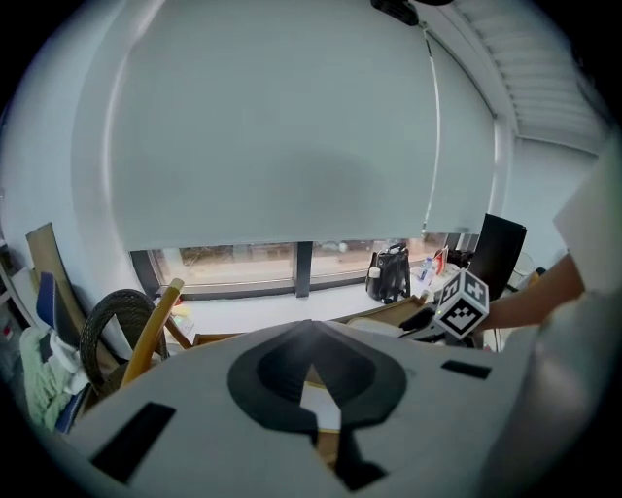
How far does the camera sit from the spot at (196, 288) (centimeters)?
Depth: 73.8 centimeters.
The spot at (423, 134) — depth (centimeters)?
Looks like 60.1 centimeters.
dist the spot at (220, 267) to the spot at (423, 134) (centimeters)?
It's about 147.2 centimeters.
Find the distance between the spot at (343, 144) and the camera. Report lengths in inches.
It's roughly 20.9 inches from the lens.
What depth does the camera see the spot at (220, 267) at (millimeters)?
Estimated at 830 millimeters.
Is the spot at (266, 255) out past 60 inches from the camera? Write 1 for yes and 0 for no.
0
